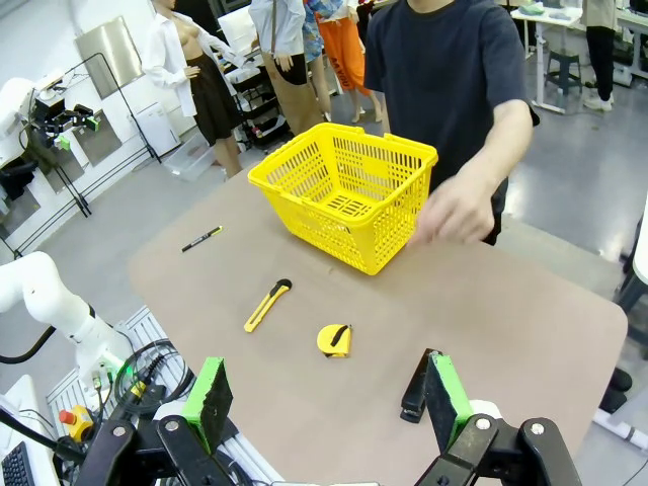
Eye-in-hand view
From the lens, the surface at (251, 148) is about 3.34 m away.
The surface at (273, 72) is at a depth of 2.07 m.
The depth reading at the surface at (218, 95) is 2.21 m.
